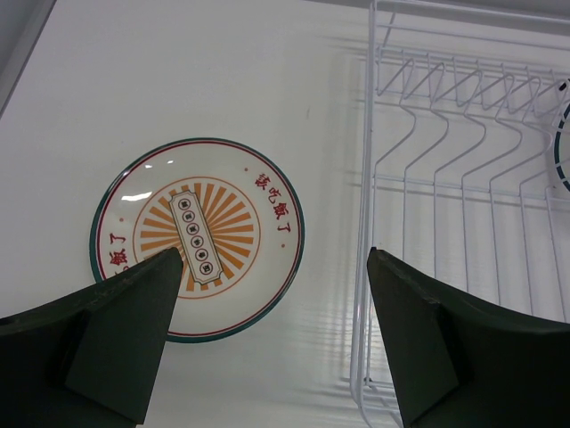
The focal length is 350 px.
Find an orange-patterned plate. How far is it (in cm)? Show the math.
Location: (208, 198)
Edges: (123, 170), (279, 299)
Size in pixels = √((279 − 123)² + (299 − 170)²) = 202 px
Physical size ≈ 20.2 cm
Depth = focal length × physical size ÷ size in pixels = 350 × 20.2 ÷ 202 = 35.0 cm
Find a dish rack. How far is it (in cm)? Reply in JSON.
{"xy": [466, 198], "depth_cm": 38.0}
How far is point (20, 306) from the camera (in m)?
0.32
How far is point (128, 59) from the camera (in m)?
0.42
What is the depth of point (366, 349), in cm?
32.0
